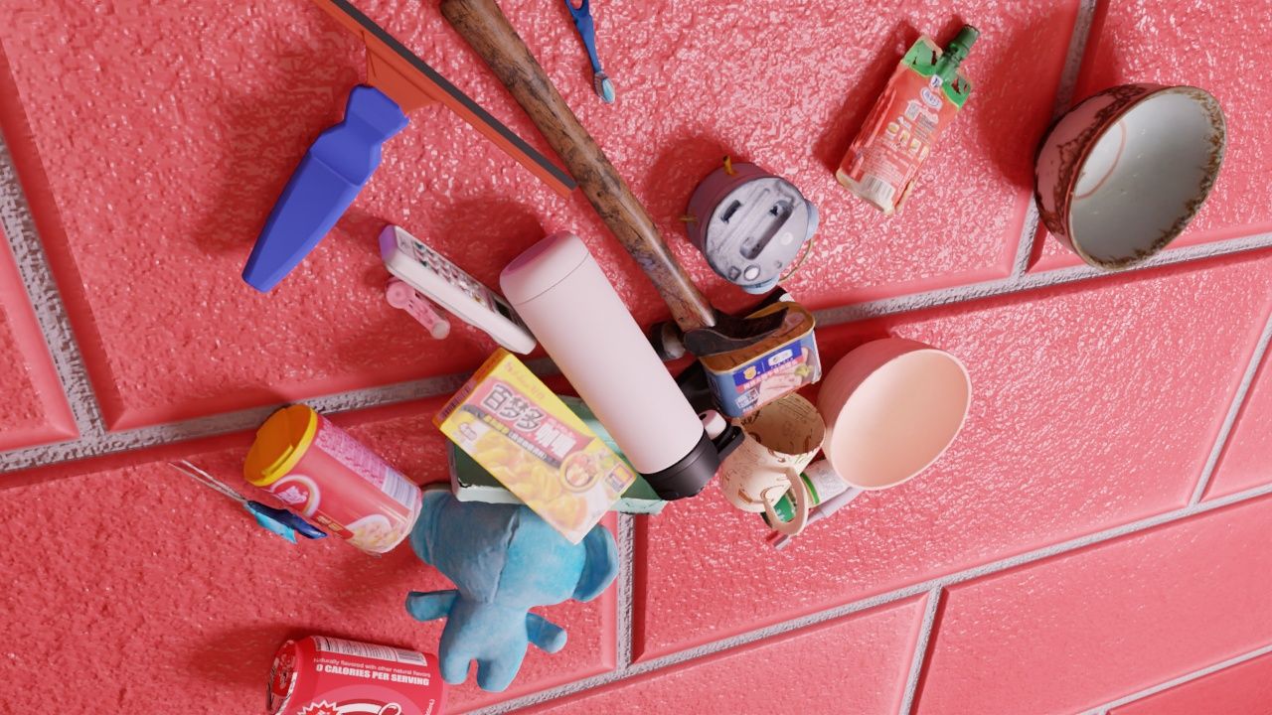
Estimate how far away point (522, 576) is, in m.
0.719
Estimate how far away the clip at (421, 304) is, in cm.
66.3
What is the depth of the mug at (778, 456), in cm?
81.1
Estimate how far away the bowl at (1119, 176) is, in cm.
78.3
